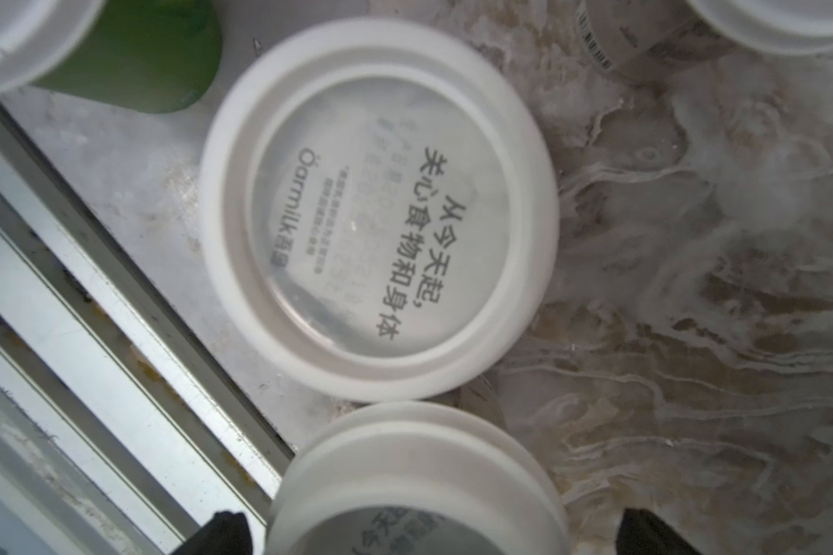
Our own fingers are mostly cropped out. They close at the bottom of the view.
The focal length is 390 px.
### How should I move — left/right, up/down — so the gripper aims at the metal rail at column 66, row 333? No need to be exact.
Left by 138 millimeters and up by 15 millimeters

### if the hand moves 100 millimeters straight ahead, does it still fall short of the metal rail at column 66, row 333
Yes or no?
No

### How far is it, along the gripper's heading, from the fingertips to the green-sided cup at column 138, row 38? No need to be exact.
47 millimeters

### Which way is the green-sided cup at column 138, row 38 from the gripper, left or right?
Left

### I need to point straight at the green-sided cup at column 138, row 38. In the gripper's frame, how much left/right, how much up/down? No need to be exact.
Left by 72 millimeters and up by 100 millimeters

